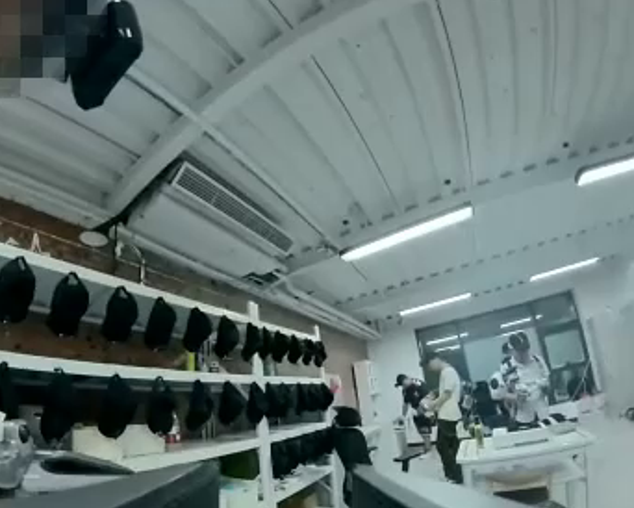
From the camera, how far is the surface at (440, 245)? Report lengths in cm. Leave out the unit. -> 345.5
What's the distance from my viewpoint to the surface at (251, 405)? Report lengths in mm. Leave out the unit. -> 1484
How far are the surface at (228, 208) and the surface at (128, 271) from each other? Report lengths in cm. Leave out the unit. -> 88.8
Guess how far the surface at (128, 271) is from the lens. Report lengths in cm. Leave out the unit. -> 181.8
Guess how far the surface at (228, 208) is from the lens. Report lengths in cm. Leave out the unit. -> 197.9
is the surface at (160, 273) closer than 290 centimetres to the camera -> Yes.
